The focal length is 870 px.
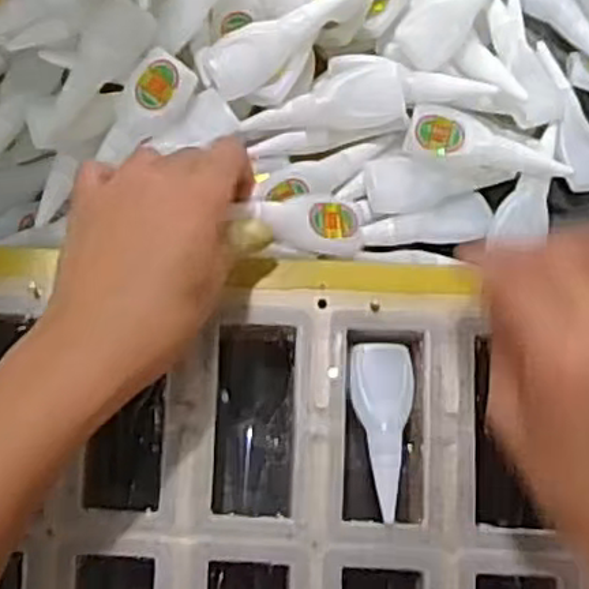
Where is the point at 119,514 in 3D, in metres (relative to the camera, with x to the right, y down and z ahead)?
(-0.082, 0.104, 0.399)

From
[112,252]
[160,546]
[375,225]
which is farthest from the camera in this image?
[375,225]

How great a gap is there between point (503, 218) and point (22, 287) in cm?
25.3

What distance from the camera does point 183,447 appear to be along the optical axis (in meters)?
0.407

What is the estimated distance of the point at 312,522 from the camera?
0.401 m

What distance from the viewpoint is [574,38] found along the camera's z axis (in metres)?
0.515

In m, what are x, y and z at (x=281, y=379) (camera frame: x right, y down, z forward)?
(-0.007, 0.042, 0.427)

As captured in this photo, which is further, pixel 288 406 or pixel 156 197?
pixel 288 406

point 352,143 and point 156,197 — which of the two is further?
point 352,143

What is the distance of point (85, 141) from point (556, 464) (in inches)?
11.07

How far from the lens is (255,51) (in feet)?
1.520

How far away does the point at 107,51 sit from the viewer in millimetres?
459

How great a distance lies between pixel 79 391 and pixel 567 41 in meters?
0.348

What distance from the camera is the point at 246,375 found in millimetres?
427

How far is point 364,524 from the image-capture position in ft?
1.327

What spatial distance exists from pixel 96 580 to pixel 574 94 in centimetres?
36.0

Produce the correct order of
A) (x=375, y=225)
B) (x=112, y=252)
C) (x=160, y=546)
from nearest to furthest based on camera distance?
1. (x=112, y=252)
2. (x=160, y=546)
3. (x=375, y=225)

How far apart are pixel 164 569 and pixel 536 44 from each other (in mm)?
348

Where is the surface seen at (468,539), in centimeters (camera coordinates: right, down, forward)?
(8.1, 11.4, 40.6)

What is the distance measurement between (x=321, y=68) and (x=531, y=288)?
0.201 meters

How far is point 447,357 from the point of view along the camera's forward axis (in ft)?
1.408

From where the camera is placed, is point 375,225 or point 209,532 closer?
point 209,532

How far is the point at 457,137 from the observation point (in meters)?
0.472
